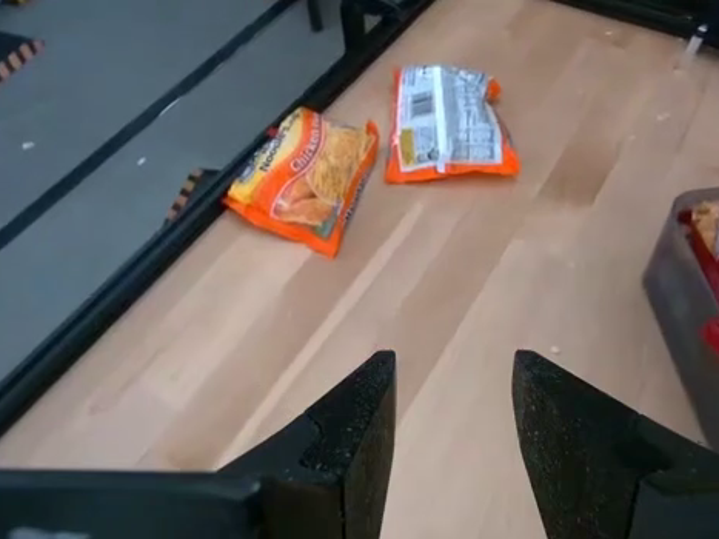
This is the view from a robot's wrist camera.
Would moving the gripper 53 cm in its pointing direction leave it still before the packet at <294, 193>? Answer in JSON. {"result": false}
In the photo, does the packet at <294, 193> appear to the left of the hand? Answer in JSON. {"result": true}
